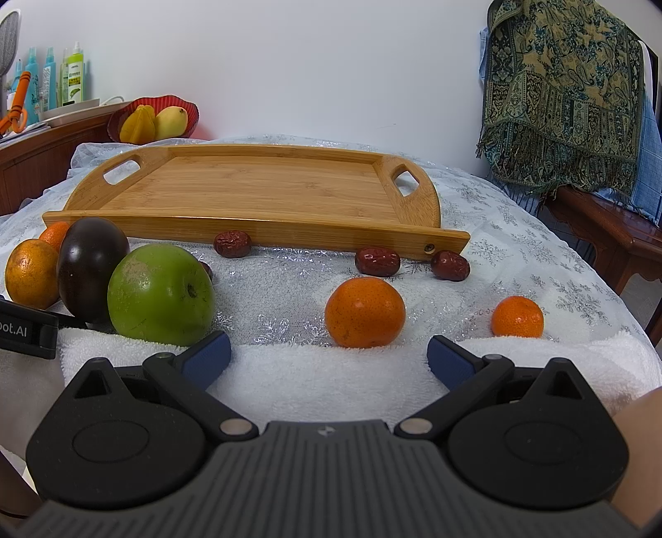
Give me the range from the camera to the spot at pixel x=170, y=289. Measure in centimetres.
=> Estimated at 13 cm.
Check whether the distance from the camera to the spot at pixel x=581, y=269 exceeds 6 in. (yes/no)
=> yes
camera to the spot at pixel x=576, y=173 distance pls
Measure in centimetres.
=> Estimated at 58 cm.
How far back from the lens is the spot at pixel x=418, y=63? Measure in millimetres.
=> The camera is 625 mm from the spot at pixel x=418, y=63.
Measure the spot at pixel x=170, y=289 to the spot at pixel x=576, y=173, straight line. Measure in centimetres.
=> They're about 89 cm apart.
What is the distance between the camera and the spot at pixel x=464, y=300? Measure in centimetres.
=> 20 cm or so.
